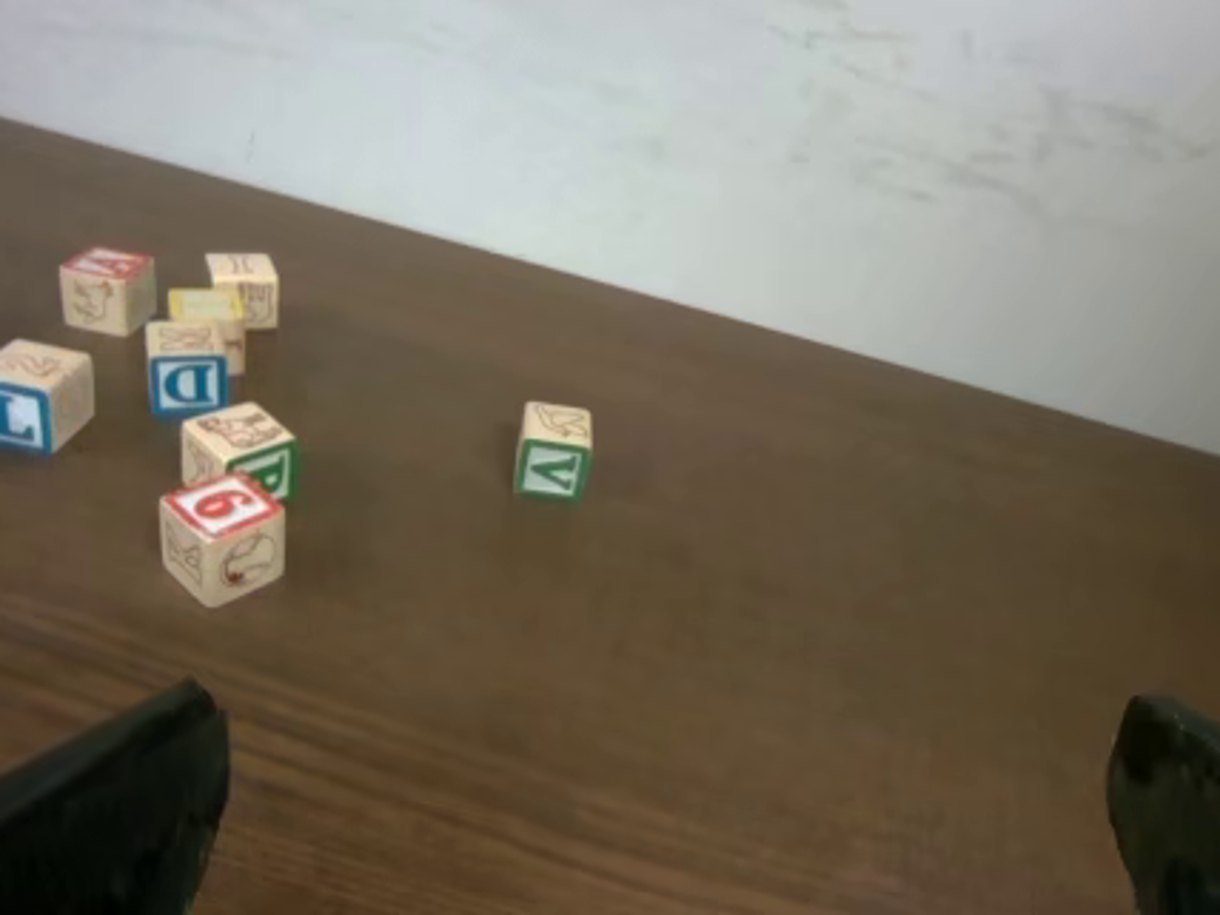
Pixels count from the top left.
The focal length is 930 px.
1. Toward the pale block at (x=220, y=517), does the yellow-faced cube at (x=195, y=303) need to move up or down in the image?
Down.
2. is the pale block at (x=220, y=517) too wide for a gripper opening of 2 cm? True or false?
True.
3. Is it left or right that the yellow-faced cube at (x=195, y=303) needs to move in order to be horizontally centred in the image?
Right.
